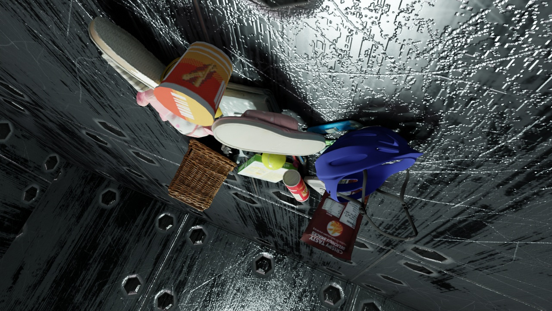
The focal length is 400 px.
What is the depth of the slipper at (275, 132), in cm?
82.4
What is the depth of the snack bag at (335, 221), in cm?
102.2
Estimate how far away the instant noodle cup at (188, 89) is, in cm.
76.8
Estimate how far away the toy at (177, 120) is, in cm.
101.2
